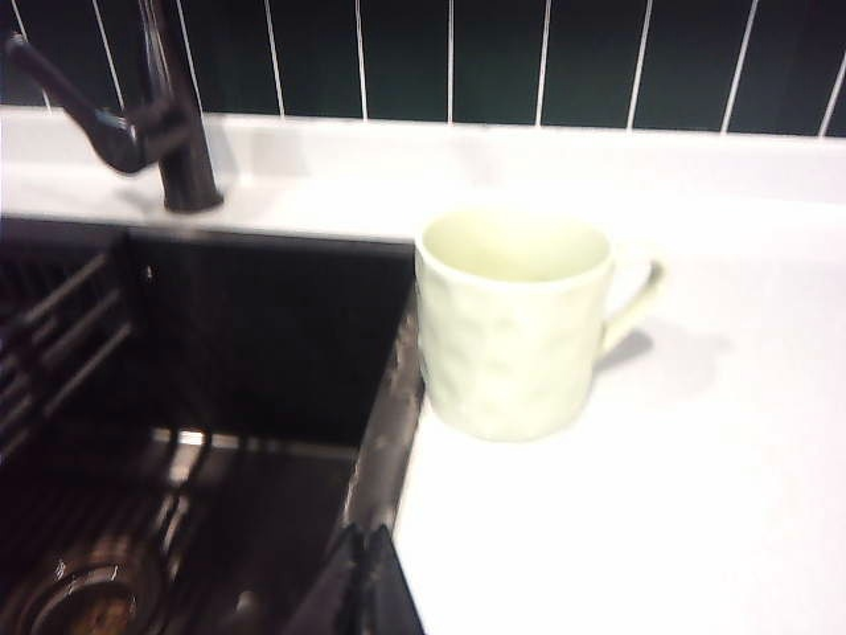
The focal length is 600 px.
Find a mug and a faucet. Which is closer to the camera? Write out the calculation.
Mug: pixel (477, 364), depth ≈ 26.7 cm
Faucet: pixel (160, 132), depth ≈ 46.1 cm
Depths: 26.7 < 46.1
Closer: mug
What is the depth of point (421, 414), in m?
0.31
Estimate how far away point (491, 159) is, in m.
0.54
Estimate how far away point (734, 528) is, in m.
0.25
